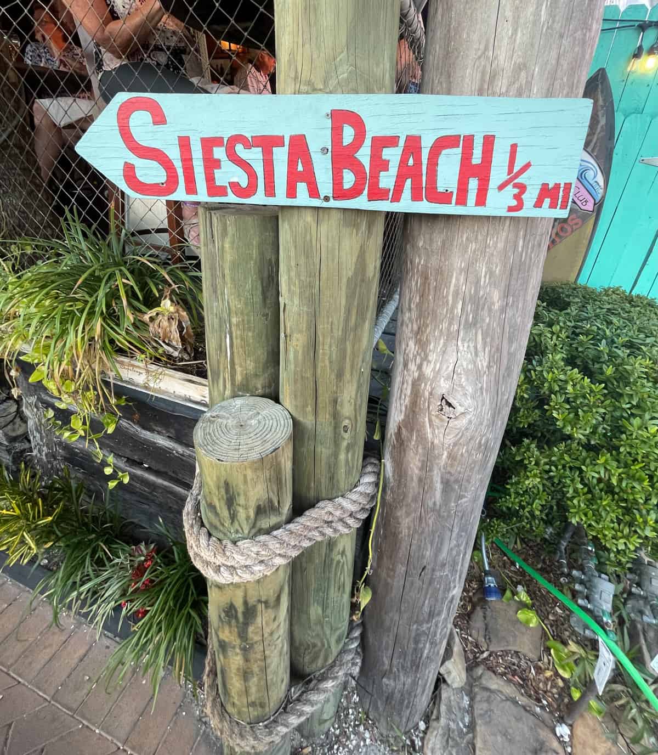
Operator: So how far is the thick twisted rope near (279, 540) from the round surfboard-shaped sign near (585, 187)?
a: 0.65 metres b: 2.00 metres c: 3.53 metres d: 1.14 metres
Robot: b
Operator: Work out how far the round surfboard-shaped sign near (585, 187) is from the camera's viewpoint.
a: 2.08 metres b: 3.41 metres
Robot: a
